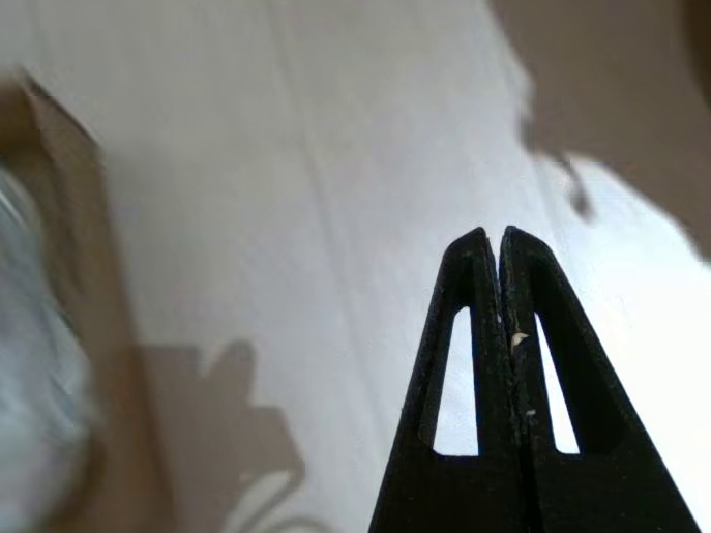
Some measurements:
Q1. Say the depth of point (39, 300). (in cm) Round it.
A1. Around 56cm

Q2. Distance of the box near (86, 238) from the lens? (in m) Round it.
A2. Around 0.54m

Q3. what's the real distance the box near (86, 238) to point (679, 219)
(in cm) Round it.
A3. Around 53cm

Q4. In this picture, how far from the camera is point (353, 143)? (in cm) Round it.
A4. Around 63cm

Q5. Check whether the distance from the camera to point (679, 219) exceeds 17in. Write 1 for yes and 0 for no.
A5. 1

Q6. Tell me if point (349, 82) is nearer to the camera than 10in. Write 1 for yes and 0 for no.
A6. 0

